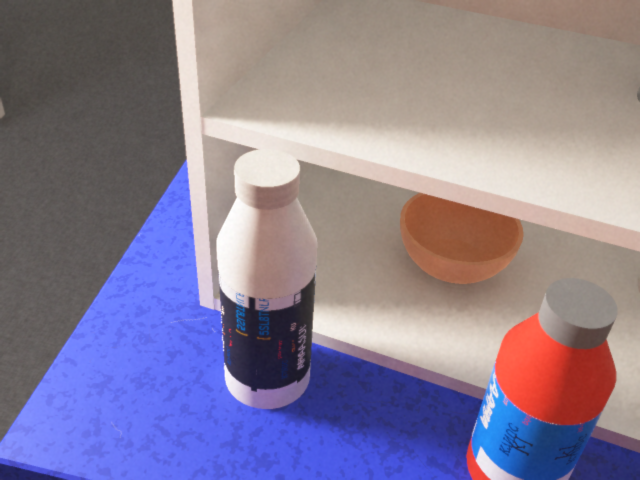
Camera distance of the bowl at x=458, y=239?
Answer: Its depth is about 509 millimeters.
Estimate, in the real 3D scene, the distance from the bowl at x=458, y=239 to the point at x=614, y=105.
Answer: Just about 147 millimeters.
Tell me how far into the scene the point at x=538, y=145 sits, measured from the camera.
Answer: Around 367 millimeters.
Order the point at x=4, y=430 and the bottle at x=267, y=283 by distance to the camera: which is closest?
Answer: The bottle at x=267, y=283 is in front.
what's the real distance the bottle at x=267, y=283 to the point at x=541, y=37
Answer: Approximately 257 millimeters.
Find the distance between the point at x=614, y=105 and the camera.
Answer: The camera is 402 millimeters from the point at x=614, y=105.
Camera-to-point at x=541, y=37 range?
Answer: About 465 millimeters from the camera.
